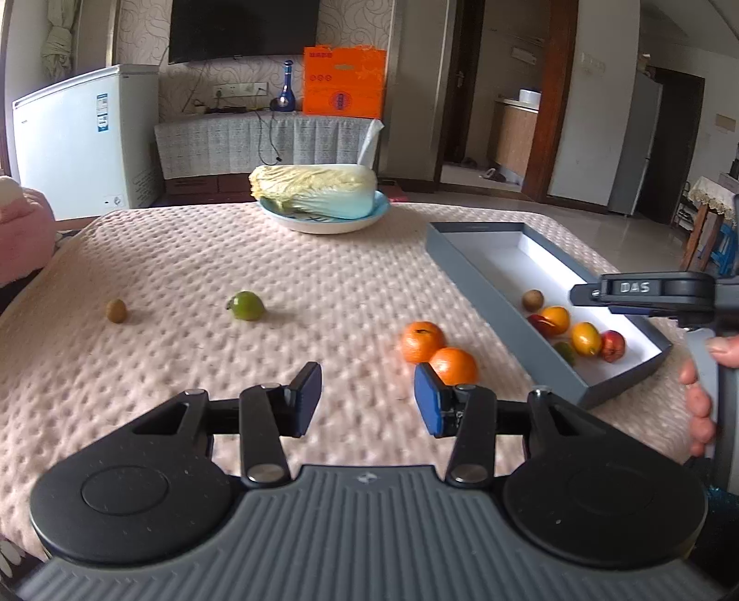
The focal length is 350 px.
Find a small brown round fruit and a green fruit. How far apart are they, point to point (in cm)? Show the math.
Small brown round fruit: at (116, 311), depth ~ 27.7 cm
Green fruit: at (247, 307), depth ~ 30.2 cm
Offset in the image plane ~ 14.1 cm
Depth offset = 30.2 - 27.7 = 2.5 cm
Total distance = sqrt(offset in the image plane**2 + depth offset**2) = sqrt(14.1**2 + 2.5**2) = 14.3 cm
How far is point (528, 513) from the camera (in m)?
0.044
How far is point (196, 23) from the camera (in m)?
1.385
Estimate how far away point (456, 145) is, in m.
3.301
